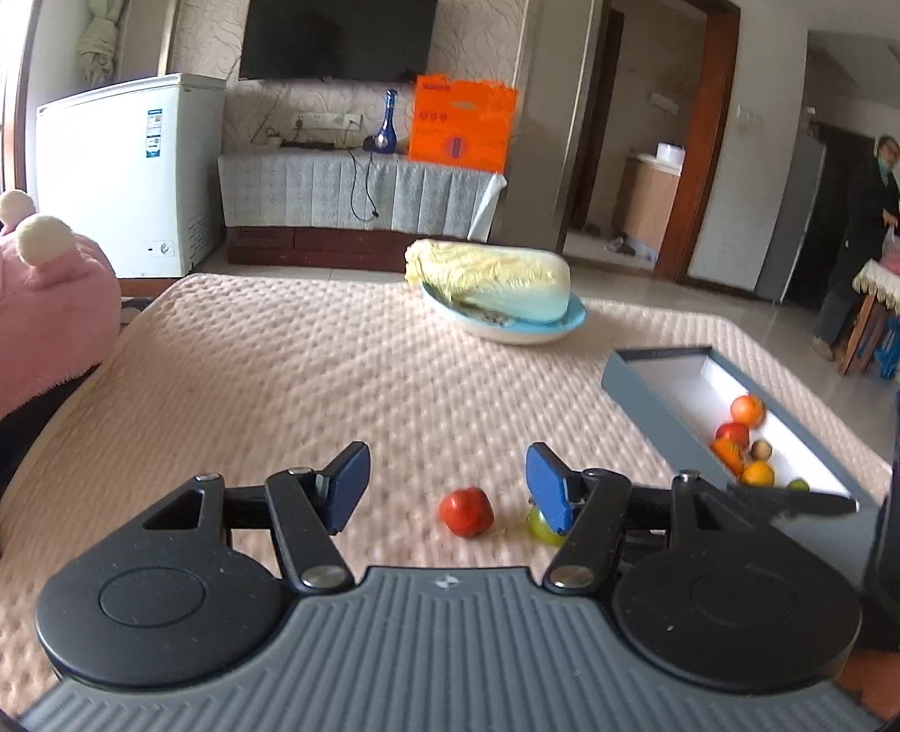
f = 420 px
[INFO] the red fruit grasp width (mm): 30
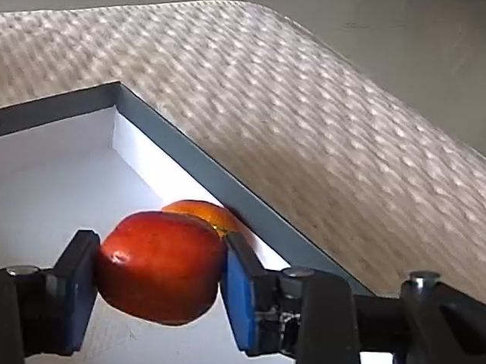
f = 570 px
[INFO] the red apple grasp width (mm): 29
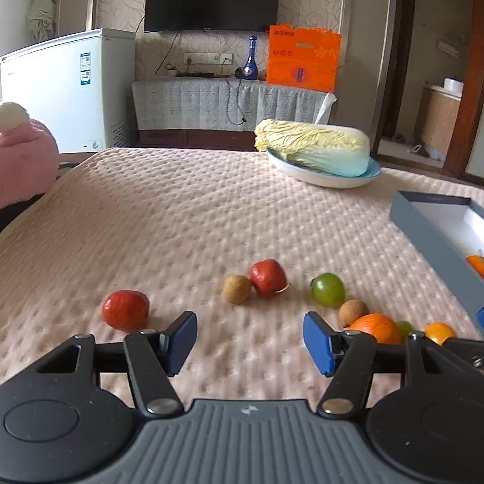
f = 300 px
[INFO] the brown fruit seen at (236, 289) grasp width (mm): 23
